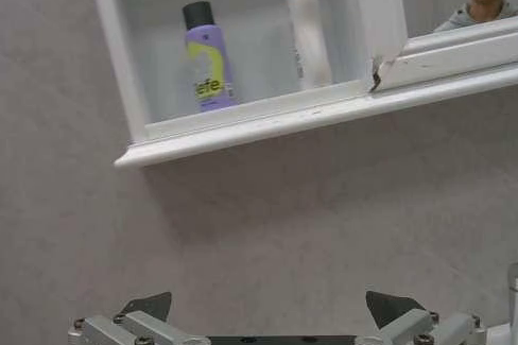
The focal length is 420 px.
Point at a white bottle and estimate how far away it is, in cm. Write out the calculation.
Pixel: (305, 23)
Endpoints: (291, 24), (321, 19)
Span in the image = √((321 - 291)² + (24 - 19)²) = 30 px
True span ≈ 3.4 cm
Distance from the camera = focal length × true span / span in the image = 420 × 3.4 / 30 = 47.6 cm
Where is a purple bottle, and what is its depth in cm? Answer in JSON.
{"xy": [206, 65], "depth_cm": 47.0}
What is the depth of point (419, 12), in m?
0.50
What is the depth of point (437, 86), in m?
0.47
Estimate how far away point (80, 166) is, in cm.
56.3
